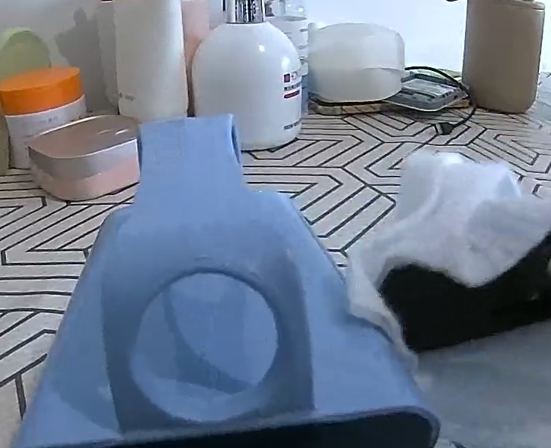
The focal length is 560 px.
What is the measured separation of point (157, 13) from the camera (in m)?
0.332

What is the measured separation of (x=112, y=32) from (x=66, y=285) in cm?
26.6

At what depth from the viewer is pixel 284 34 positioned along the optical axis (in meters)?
0.380

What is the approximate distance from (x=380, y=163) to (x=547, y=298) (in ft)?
0.905

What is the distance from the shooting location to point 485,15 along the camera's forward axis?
1.528 ft

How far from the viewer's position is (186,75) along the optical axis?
37.7cm

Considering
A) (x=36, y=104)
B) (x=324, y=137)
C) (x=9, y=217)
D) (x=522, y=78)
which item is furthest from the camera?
(x=522, y=78)

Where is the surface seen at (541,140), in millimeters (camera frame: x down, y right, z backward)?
(-75, 219, -428)

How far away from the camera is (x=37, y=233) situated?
0.281 m

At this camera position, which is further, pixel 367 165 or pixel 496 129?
pixel 496 129

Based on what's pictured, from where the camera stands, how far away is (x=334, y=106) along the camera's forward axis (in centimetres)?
45.5

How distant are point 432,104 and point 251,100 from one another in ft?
0.538

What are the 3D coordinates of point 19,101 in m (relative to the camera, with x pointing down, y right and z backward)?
(-0.087, -0.168, -0.345)

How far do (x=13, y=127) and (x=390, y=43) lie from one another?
0.294 metres

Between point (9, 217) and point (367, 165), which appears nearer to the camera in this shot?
point (9, 217)

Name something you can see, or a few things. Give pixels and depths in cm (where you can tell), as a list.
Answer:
- white pump bottle (247, 64): 35.7 cm
- orange-lidded jar (40, 102): 34.9 cm
- cloth (473, 261): 10.4 cm
- blue plastic container (217, 321)
- pink tin (85, 155): 30.8 cm
- beige flask (503, 41): 46.4 cm

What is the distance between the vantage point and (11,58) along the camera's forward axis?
393mm

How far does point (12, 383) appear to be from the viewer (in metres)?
0.180
